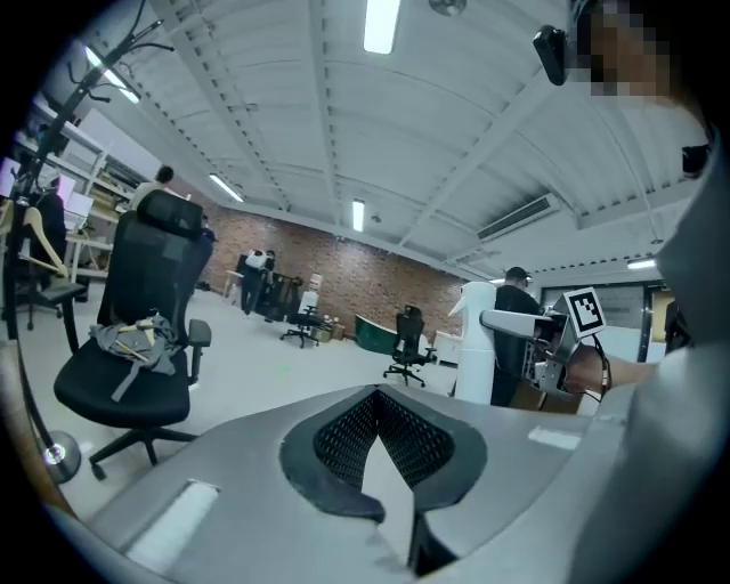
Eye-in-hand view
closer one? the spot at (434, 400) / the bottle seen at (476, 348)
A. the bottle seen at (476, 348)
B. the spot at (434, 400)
B
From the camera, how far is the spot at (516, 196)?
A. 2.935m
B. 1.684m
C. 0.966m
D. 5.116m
B
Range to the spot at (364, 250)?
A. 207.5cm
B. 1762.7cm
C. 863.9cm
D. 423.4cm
D
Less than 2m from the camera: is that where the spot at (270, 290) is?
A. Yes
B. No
B
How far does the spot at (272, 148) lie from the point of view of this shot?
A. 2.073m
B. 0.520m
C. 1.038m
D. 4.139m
A
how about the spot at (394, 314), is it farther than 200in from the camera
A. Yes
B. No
B
